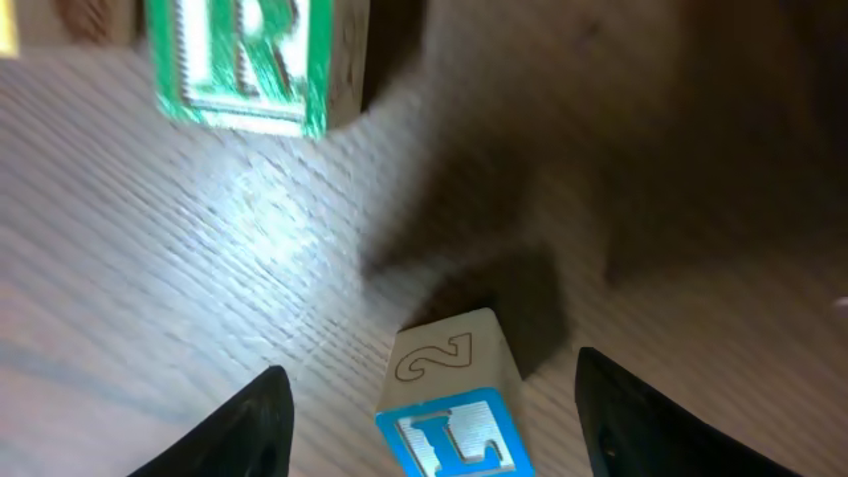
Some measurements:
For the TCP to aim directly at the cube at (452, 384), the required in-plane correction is 0.7 cm right and 0.2 cm up.
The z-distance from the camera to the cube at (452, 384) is 9.5 cm.
